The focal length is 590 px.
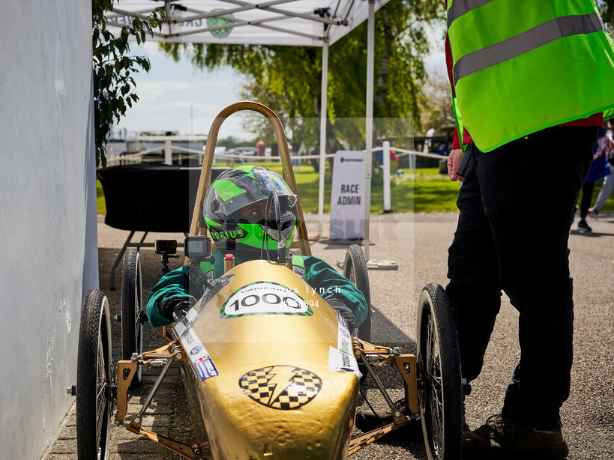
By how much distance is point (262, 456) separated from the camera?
60.4 inches

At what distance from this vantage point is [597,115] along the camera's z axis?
7.37 ft

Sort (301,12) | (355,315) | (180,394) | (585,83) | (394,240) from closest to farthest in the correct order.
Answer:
1. (585,83)
2. (355,315)
3. (180,394)
4. (301,12)
5. (394,240)

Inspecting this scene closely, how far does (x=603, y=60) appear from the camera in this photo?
204 cm

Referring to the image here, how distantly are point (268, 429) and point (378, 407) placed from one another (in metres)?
1.69

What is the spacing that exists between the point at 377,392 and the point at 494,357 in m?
1.11

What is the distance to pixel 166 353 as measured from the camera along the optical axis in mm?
2257

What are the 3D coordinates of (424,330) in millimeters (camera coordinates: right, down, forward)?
(497, 426, 2511)

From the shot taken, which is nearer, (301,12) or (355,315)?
(355,315)

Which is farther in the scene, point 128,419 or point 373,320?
point 373,320

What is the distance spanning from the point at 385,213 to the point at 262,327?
1139cm

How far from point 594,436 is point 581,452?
0.21m

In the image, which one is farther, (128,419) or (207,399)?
(128,419)

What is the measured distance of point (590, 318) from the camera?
5062mm

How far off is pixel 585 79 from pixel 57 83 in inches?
87.8

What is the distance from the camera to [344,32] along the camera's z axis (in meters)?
7.53

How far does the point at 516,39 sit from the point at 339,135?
56.4 ft

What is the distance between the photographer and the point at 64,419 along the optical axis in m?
2.88

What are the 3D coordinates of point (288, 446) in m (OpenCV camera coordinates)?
(-0.05, 0.56, 1.54)

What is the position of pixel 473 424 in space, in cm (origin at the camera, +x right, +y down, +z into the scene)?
(84, 98, 298)

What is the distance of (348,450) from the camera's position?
1785mm

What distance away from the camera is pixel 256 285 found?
2.15 meters

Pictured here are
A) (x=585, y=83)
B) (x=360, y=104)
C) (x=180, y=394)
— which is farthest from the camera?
(x=360, y=104)
